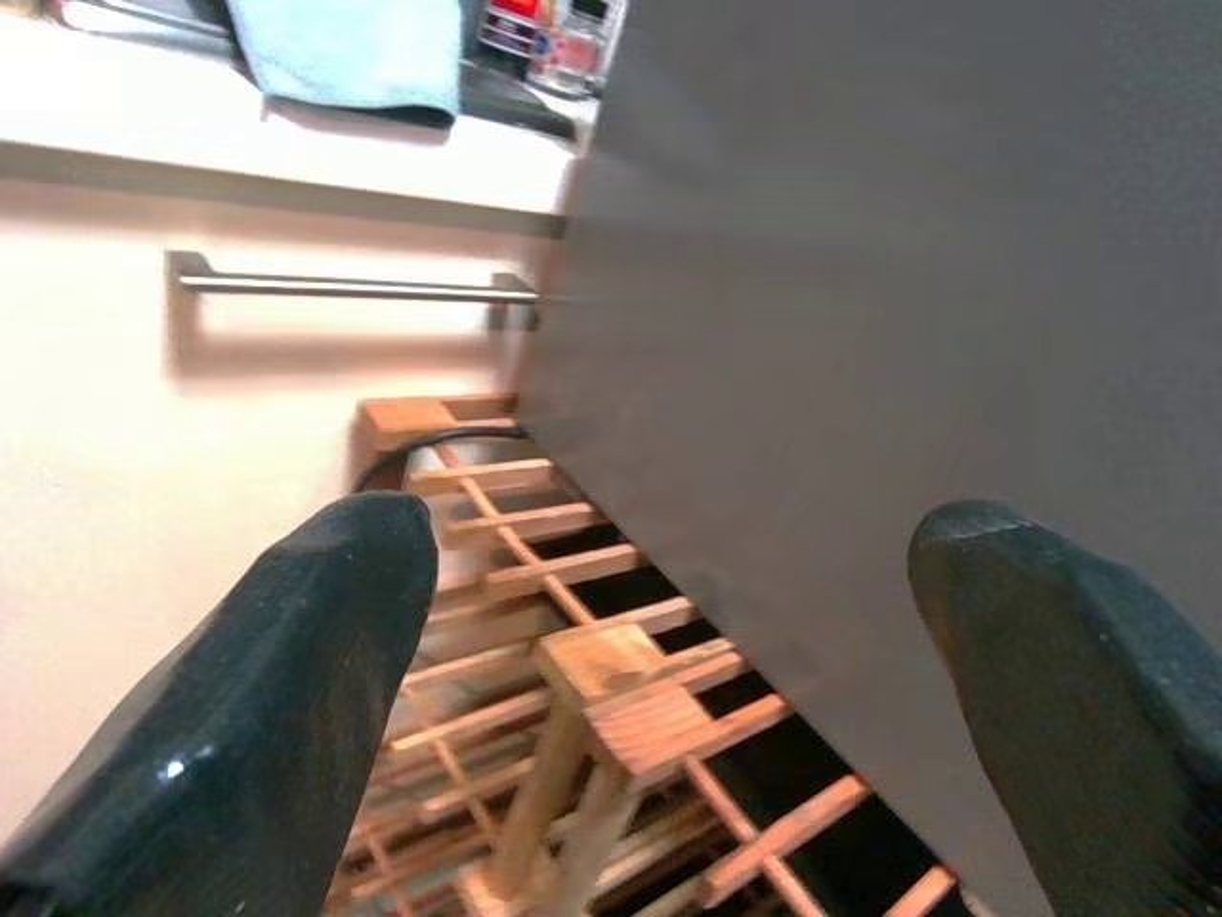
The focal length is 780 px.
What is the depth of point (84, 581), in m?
0.438
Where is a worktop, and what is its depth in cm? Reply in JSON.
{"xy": [228, 125], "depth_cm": 34.2}
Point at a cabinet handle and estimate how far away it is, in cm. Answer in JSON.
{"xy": [344, 289], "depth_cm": 39.9}
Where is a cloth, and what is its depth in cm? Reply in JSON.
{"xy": [352, 50], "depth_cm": 37.0}
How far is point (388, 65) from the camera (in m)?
0.379
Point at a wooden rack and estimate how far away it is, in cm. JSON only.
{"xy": [575, 700], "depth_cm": 34.9}
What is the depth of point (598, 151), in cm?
42.5
